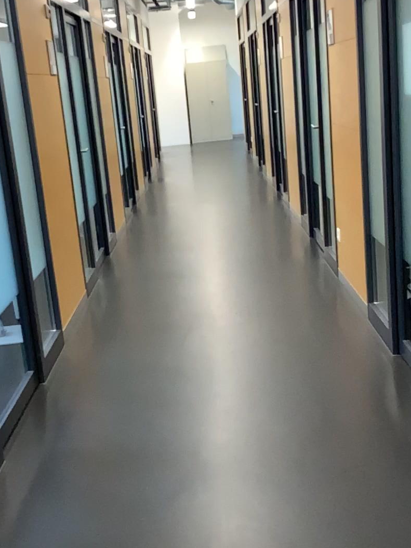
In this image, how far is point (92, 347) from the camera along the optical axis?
15.3ft

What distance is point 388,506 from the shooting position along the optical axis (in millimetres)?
2775

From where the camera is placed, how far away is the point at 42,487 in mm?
3110

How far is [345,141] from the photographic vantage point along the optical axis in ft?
15.9

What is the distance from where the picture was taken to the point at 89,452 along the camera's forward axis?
3375 millimetres

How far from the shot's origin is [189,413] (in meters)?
3.69

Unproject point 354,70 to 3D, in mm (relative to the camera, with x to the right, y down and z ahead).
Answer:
(804, -1106, 4576)

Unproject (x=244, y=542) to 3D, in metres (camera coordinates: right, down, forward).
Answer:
(0.12, 0.86, 2.64)

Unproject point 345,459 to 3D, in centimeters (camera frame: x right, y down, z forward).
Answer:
(53, 70, 314)

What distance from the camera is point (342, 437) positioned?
11.0 ft

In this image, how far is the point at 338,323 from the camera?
4.83m

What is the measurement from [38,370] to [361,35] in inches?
95.7

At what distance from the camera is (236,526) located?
273 cm
